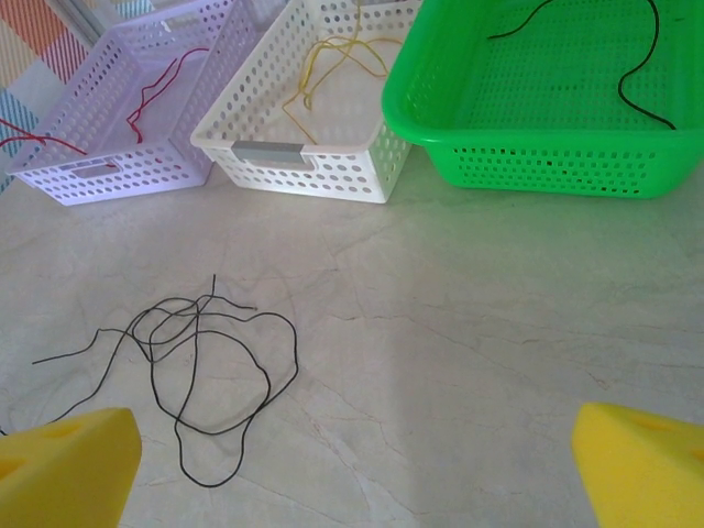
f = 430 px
How close are the fingertips to the white basket at (372, 149), distance-wise in centimeters?
=> 29.5 cm, roughly.
Is the green basket at (521, 110) positioned to the left or right of the gripper in this frame?
=> I'd say right.
How much further along its pointing direction must the tool tip go to reach the level of the green basket at (521, 110) in centimeters?
=> Approx. 38.4 cm.
